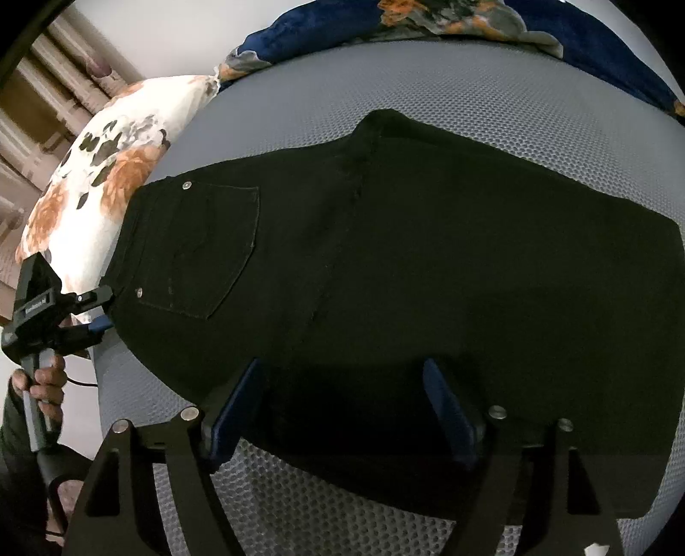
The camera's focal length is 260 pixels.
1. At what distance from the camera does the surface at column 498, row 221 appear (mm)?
124 mm
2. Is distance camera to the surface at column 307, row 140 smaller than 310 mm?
yes
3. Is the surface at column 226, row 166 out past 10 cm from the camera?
yes
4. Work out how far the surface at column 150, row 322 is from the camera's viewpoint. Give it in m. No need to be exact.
0.17 m
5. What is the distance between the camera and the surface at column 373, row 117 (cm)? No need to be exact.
16 cm
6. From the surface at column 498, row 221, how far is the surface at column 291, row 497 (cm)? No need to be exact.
19 cm
